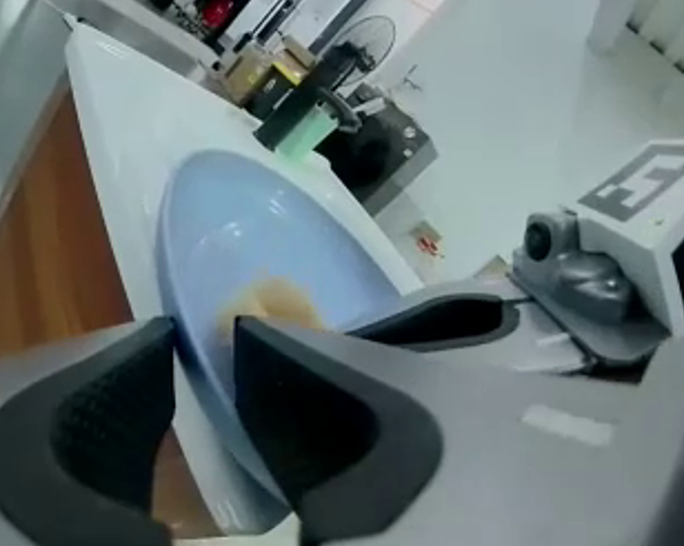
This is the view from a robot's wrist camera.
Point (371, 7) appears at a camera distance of 286 centimetres.
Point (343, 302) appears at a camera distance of 27 centimetres.
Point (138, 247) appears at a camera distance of 15 centimetres.
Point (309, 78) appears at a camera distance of 41 centimetres.
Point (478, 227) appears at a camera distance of 254 centimetres.
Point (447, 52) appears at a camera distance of 244 centimetres.
